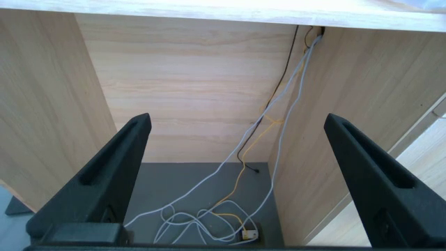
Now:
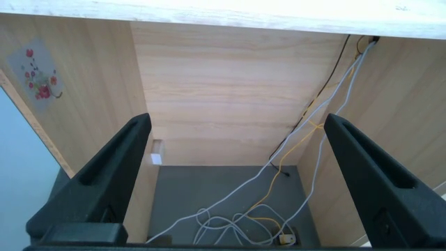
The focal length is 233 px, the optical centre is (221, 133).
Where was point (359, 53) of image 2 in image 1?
[307, 47]
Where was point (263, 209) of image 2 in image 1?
[228, 205]
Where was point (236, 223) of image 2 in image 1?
[200, 219]
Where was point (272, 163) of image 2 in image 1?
[240, 159]
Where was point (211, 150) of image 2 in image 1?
[178, 146]
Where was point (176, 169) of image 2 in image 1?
[146, 165]
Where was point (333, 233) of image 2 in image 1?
[292, 229]
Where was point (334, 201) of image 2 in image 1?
[293, 197]
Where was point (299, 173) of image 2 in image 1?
[269, 169]
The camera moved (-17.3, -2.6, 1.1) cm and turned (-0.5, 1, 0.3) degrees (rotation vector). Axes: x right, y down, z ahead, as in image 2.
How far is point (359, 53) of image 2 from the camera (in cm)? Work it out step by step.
Same point in image 1: (307, 47)
Lens distortion: small
Corrected for the turn = (307, 47) rotated by (0.5, -1, -0.3) degrees = (302, 45)
Shift in x = 302 - 359 = -57 px
Pixels from centre = 302 - 221 = 81 px
Depth = (focal length * move right - pixels from centre * move ahead) / shift = (233 * (-17.3) - 81 * 1.1) / (-57) = (-4030.9 - 89.1) / (-57) = -4120 / (-57) = 72.3 cm
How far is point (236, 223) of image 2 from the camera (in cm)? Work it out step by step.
Same point in image 1: (200, 219)
Lens distortion: small
Corrected for the turn = (200, 219) rotated by (0.5, -1, -0.3) degrees = (196, 217)
Shift in x = 196 - 236 = -40 px
Pixels from centre = 196 - 221 = -25 px
Depth = (focal length * move right - pixels from centre * move ahead) / shift = (233 * (-17.3) - (-25) * 1.1) / (-40) = (-4030.9 - (-27.5)) / (-40) = -4003.4 / (-40) = 100.1 cm
